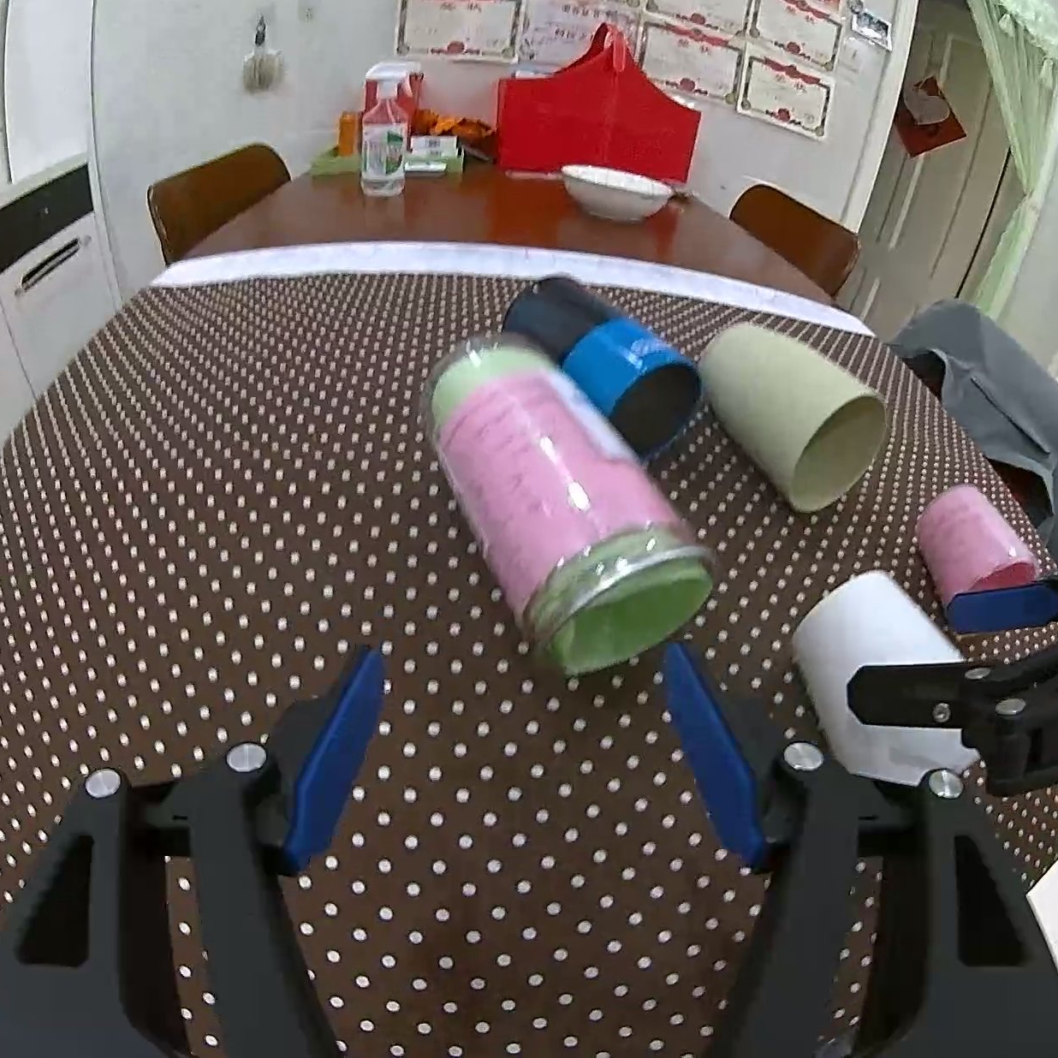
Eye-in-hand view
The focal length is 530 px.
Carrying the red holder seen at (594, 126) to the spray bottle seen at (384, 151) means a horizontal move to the left in the frame.
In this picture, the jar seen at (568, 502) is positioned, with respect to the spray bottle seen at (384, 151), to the right.
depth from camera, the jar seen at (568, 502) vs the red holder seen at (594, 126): closer
